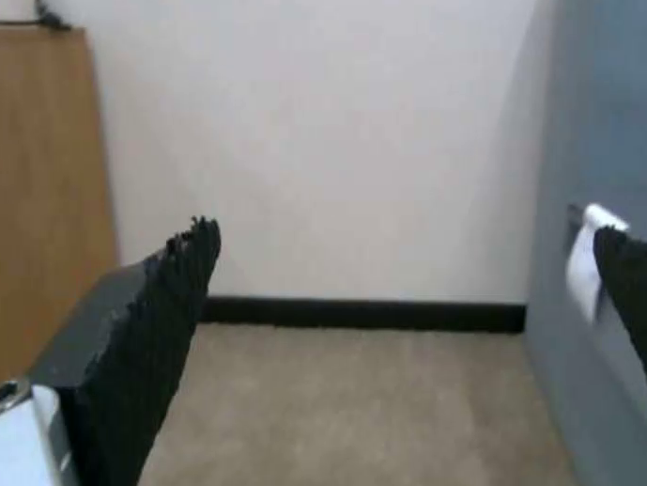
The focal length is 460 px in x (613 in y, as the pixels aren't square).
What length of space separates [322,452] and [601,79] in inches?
23.23

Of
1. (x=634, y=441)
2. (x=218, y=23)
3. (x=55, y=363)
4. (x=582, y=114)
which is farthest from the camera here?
(x=218, y=23)

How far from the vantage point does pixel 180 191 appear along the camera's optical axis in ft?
3.044

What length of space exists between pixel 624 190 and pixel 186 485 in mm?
689

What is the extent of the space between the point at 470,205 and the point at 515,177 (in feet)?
0.302

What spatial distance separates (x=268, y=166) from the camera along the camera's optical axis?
2.937 ft

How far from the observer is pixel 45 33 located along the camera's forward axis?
751mm

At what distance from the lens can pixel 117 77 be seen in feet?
2.920

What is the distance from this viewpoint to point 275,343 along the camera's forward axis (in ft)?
3.013

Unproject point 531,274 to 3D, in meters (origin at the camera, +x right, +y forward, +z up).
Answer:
(0.407, 0.854, -0.047)

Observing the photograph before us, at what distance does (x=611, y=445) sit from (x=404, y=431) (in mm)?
304

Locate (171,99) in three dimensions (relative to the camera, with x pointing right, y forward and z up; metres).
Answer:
(-0.283, 0.887, 0.203)

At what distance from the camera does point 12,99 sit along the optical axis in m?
0.693

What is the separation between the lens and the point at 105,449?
0.077 m

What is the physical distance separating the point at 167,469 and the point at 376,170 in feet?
1.679

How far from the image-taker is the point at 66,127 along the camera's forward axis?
2.628ft

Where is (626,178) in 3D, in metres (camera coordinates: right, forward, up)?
(0.456, 0.641, 0.073)

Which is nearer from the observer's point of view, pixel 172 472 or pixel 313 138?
pixel 172 472

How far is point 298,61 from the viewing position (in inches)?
33.11

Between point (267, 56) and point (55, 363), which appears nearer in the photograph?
point (55, 363)

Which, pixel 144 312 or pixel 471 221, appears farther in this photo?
pixel 471 221

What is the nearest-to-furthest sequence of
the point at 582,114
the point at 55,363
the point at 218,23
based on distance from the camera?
the point at 55,363 < the point at 582,114 < the point at 218,23

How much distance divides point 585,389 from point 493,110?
1.352 ft
